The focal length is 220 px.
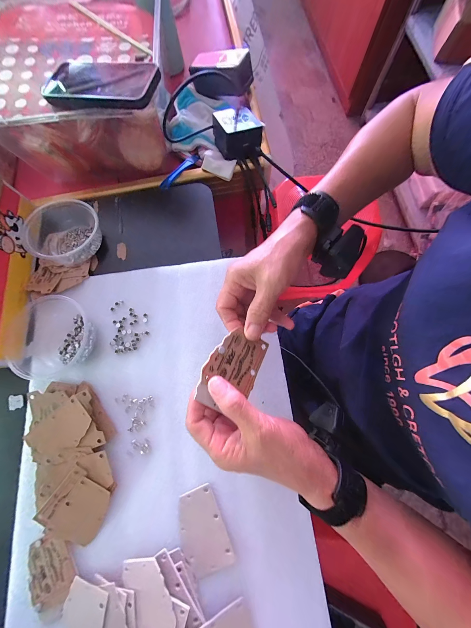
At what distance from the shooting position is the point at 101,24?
1.272ft

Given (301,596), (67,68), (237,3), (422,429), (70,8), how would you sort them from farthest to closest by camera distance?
(237,3) > (70,8) > (67,68) > (301,596) > (422,429)

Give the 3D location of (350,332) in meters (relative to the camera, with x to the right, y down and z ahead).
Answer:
(0.179, 0.029, 0.345)

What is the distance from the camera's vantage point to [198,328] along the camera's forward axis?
0.33 meters

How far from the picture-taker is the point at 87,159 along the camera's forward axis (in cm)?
42.8

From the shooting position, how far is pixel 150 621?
240 mm

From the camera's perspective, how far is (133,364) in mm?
323

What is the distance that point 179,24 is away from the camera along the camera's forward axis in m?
0.59

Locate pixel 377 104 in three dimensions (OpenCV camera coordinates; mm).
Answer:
(830, -1223, 1300)

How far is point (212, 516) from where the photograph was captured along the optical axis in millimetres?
273

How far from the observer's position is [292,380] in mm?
454

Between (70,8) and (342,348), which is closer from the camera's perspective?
(342,348)

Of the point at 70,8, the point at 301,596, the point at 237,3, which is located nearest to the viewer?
the point at 301,596

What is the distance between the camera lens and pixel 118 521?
27.5cm

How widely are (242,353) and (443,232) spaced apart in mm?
224

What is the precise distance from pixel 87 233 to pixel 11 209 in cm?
10.9

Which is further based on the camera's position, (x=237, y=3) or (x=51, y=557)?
(x=237, y=3)

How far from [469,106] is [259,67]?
98.1 centimetres

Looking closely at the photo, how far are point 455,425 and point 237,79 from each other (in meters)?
0.65

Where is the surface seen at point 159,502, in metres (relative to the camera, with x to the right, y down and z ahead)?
(-0.096, 0.239, 0.281)

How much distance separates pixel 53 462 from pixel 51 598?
147 mm

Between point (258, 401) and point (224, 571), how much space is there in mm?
194

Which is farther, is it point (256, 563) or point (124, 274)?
point (124, 274)
